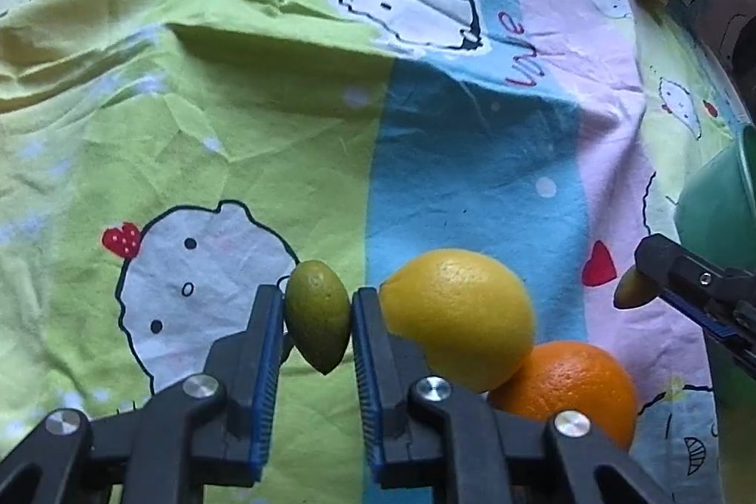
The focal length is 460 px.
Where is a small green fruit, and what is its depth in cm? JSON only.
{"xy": [316, 325], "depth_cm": 11.0}
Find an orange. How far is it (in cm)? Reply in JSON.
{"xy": [568, 387], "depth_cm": 12.5}
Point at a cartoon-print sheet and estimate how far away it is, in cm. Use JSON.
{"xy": [97, 146], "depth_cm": 14.7}
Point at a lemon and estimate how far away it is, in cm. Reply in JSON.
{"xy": [458, 317], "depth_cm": 12.9}
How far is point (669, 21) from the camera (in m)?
0.448
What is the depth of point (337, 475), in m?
0.137
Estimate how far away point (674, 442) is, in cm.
14.8
